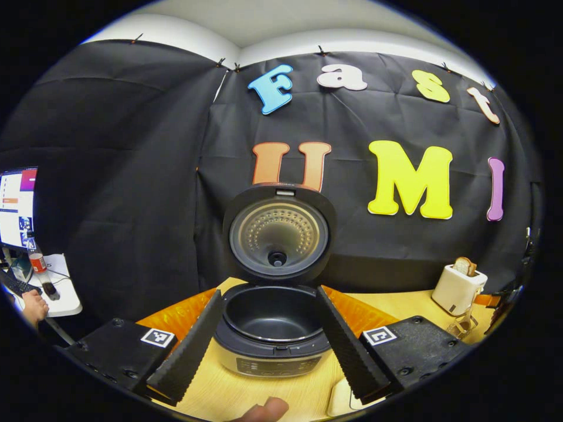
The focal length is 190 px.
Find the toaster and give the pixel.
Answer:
(457, 287)

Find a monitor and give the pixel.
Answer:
(11, 207)

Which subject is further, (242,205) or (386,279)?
(386,279)

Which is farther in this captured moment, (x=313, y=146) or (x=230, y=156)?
(x=230, y=156)

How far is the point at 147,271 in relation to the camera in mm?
612

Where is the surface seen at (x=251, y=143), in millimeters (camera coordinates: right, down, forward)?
(-127, -328, 744)

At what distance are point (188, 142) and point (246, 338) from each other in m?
0.863

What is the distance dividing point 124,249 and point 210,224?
418 mm

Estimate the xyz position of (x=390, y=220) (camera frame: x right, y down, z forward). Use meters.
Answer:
(0.366, 0.036, 0.549)

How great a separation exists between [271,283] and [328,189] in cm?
41.4

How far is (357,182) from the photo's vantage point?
59.4 cm

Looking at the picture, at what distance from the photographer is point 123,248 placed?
546 mm

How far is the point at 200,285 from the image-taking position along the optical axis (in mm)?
770

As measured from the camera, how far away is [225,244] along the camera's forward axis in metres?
0.348

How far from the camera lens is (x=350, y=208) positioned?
60.0 cm

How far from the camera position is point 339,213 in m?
0.613

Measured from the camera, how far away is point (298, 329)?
0.319 m

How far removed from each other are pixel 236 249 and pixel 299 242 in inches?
4.96

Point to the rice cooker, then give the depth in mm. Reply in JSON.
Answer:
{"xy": [272, 346], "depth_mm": 194}

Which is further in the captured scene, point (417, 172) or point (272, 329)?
point (417, 172)
